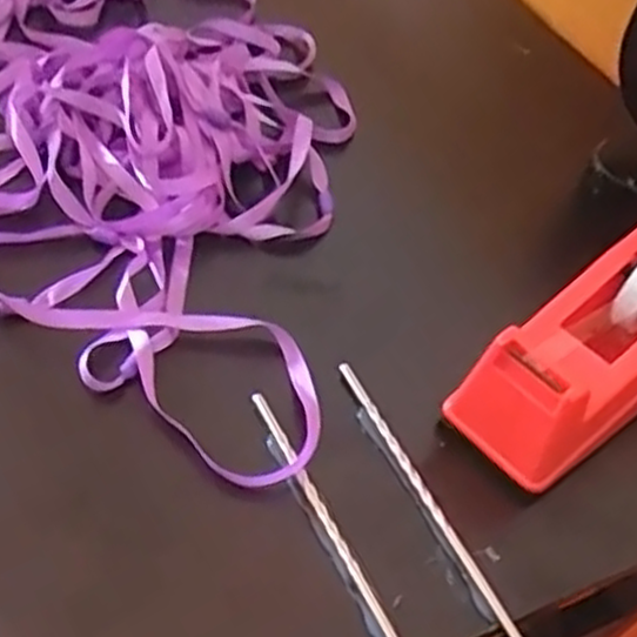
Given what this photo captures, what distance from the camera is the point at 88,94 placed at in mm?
536

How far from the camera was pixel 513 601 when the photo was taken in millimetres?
376

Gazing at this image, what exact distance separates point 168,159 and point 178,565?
0.833 feet

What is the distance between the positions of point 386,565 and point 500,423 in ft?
0.270

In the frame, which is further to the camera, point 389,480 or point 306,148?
point 306,148

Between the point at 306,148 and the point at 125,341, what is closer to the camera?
the point at 125,341

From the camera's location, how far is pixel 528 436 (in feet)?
1.281

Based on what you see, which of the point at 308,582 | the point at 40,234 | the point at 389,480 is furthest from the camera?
the point at 40,234

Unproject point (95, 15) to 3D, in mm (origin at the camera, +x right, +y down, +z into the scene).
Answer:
(-167, -224, 652)

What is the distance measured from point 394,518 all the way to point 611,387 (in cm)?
11.1

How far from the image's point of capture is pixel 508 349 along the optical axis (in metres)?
0.386

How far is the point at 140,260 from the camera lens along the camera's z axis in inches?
18.56

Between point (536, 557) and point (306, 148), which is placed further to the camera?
point (306, 148)

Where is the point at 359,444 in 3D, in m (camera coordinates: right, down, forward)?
(0.019, 0.062, 0.421)

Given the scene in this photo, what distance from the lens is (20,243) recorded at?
483mm

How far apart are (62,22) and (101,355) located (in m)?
0.322

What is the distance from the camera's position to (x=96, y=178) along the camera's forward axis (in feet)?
1.669

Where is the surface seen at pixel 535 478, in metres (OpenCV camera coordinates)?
(0.097, 0.074, 0.400)

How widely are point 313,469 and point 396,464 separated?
0.130ft

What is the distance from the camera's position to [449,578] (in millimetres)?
380

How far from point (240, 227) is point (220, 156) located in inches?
1.94

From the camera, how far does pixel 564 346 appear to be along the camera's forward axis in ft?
1.271

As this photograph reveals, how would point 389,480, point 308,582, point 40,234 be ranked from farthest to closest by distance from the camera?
point 40,234, point 389,480, point 308,582
